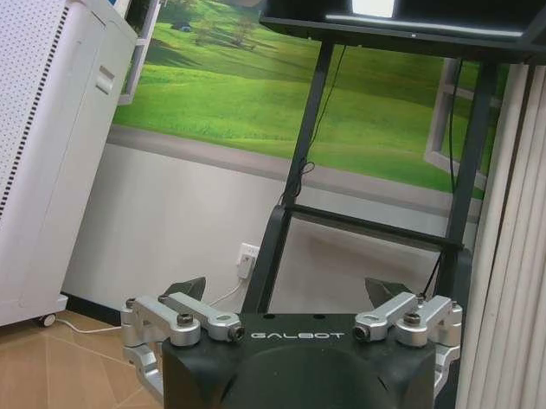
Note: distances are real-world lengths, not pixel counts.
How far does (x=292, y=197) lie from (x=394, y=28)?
23.64 inches

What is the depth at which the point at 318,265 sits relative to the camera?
1.213 metres

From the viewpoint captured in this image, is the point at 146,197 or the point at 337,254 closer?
the point at 337,254

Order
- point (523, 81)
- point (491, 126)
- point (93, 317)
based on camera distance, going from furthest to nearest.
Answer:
point (93, 317) → point (491, 126) → point (523, 81)

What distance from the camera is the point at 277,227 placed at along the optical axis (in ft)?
3.272

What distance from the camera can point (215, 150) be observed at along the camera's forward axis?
132.5cm

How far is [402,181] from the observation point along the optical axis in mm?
1202

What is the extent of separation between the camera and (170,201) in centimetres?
132.9

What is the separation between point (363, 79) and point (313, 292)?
0.807 m

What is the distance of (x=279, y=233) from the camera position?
3.296 ft

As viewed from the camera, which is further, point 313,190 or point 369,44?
point 313,190

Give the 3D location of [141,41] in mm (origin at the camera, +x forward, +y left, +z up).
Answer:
(1438, 564, 698)

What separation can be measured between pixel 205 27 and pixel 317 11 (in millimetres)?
554

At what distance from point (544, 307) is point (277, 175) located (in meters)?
0.910

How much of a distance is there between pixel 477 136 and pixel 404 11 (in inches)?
17.33

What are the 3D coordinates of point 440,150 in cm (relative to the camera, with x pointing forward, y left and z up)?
(119.6, -59.1, 19.2)

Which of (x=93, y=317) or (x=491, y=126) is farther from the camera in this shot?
(x=93, y=317)

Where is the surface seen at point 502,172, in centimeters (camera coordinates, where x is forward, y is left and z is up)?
(103.2, -69.9, 9.8)

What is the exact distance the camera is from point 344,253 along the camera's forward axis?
3.949ft

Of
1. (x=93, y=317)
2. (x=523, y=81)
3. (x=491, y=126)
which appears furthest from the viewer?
(x=93, y=317)

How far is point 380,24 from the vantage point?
1026 millimetres

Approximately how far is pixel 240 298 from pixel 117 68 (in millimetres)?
912

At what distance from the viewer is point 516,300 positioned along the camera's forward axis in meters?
0.967
